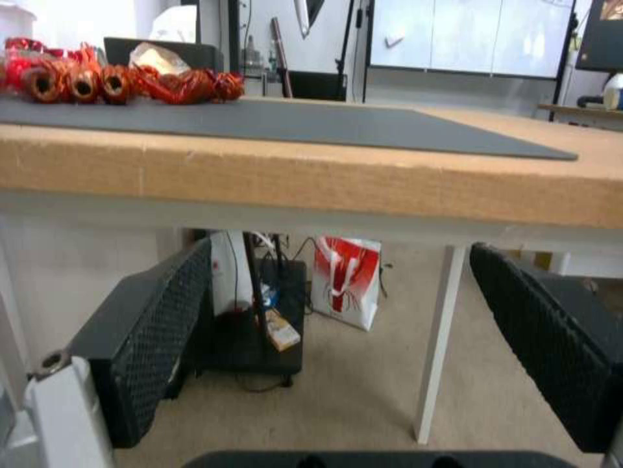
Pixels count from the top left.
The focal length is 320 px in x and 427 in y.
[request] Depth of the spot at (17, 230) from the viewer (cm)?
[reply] 89.6 cm
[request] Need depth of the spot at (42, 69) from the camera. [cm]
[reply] 28.6 cm
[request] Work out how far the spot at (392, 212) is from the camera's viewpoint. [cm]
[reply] 16.2 cm
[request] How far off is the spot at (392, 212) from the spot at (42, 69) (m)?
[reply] 0.330 m
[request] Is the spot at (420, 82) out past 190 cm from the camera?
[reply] yes
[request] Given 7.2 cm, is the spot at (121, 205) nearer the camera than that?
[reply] no
